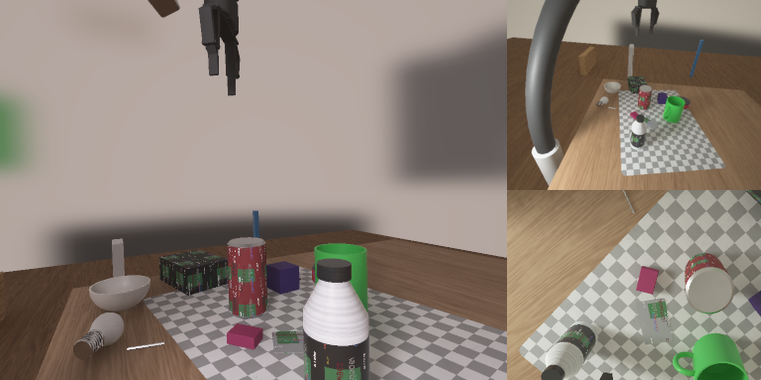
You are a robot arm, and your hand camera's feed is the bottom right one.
Input: Checking: how far is the card near column 654, row 320 from my camera right now?
Output: approx. 21.4 in
Input: Which one's nearer, the can near column 708, row 284 or the bottle near column 569, row 353?
Output: the can
Input: What's the depth to the block near column 646, row 280?
Output: approx. 20.1 in
Input: So how far away from us is the mug near column 718, row 376 in this picture?
Output: approx. 21.1 in
Input: For this image, determine the depth of point column 670, row 294.
Output: approx. 20.8 in
Input: From this vantage point, how far off is point column 593, row 361?
Output: approx. 23.1 in
